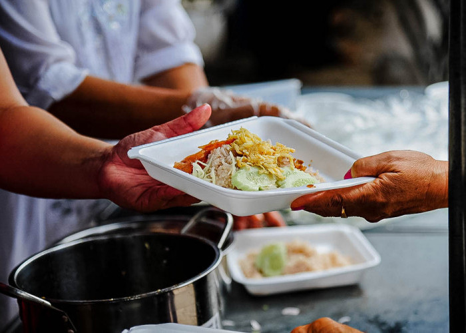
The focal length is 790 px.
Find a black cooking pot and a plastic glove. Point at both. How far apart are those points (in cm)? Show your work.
Black cooking pot: pixel (123, 282), depth: about 85.2 cm
Plastic glove: pixel (234, 106), depth: about 98.4 cm
Offset in the image plane: about 23.3 cm
Depth offset = 98.4 - 85.2 = 13.2 cm
Straight-line distance = sqrt(offset in the image plane^2 + depth offset^2) = sqrt(23.3^2 + 13.2^2) = 26.8 cm
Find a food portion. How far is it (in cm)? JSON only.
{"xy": [248, 164], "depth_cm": 72.1}
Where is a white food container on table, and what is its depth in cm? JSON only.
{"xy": [317, 240], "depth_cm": 115.9}
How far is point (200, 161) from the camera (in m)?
0.75
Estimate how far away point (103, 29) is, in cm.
123.4
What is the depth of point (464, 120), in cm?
61.0
